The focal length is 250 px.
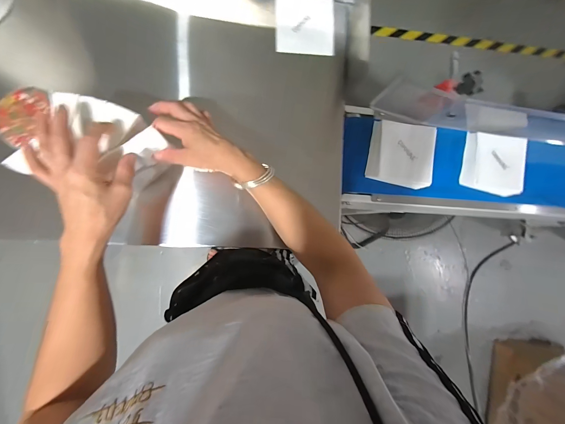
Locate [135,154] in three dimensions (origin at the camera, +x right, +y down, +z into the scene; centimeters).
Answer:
(-19.7, -7.7, 34.1)

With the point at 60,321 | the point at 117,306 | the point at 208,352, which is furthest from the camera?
the point at 117,306

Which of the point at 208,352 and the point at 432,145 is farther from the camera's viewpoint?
the point at 432,145

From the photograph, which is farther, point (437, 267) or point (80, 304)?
point (437, 267)

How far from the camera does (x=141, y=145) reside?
34.3 cm

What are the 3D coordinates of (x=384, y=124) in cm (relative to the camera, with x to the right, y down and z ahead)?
(20.2, -17.2, 50.0)

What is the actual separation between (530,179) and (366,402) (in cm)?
100.8

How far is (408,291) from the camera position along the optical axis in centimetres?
150.2

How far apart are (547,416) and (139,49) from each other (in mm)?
2257

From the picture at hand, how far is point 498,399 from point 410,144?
5.603 feet

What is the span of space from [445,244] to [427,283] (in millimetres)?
252

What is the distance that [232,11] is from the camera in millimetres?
824

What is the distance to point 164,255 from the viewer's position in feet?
4.26

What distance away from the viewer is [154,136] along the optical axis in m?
0.34

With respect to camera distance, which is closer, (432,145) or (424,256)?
(432,145)

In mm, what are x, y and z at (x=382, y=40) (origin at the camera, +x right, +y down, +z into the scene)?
(597, -1025, 1520)

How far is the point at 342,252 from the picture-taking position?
33.6 centimetres

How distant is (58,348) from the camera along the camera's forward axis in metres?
0.30

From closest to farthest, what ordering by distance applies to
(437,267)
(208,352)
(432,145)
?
(208,352) < (432,145) < (437,267)

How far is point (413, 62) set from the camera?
1515 mm

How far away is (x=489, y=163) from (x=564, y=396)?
1.29 metres

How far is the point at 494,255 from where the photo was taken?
152.1 cm

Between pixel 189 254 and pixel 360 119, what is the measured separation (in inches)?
44.52
